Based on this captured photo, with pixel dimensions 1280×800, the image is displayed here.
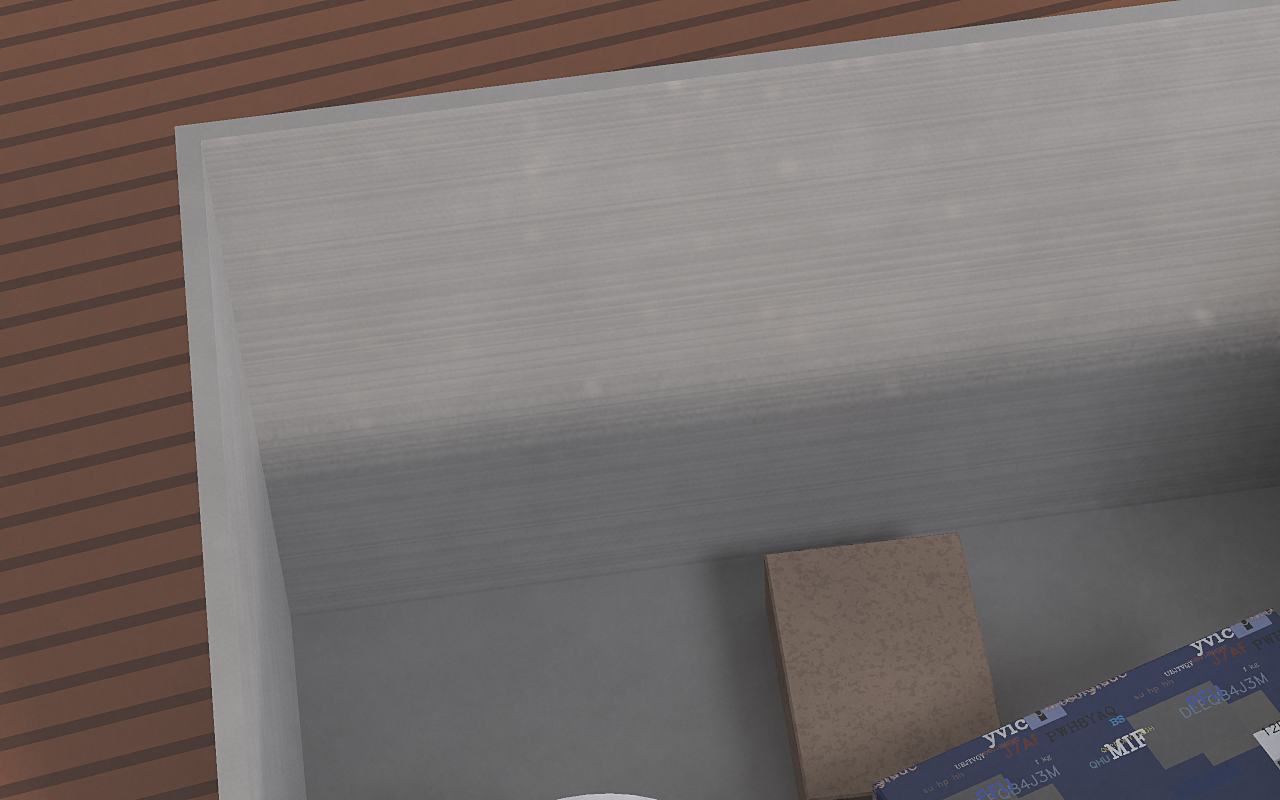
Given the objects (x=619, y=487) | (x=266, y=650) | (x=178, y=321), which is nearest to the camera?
(x=266, y=650)

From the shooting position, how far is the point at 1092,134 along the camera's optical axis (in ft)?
3.549

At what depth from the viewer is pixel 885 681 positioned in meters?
1.130

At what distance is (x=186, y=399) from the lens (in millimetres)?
1269

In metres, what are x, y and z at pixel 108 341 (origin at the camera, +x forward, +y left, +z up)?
(1.290, 0.190, 0.021)

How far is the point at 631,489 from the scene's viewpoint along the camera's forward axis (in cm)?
117.1

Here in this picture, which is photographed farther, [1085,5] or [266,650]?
[1085,5]

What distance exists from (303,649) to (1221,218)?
32.9 centimetres

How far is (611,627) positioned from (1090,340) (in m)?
0.183

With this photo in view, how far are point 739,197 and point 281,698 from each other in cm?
20.3

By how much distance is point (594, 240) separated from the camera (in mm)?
1087

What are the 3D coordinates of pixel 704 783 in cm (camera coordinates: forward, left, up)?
(114.2, -2.0, -12.1)

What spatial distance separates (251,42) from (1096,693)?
488 millimetres

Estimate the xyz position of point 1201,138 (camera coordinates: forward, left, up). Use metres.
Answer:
(1.089, -0.169, 0.079)

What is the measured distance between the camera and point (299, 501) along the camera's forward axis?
1154 millimetres

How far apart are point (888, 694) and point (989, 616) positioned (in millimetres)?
70

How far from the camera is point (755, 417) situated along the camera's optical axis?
45.44 inches

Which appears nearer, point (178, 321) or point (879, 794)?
point (879, 794)

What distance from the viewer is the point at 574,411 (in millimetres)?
1141

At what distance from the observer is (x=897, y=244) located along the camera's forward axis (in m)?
1.105

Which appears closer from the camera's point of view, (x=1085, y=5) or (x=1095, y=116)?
(x=1095, y=116)

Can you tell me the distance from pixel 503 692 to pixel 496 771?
32 mm

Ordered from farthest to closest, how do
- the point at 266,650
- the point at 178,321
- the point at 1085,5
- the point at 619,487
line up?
the point at 1085,5 > the point at 178,321 > the point at 619,487 > the point at 266,650
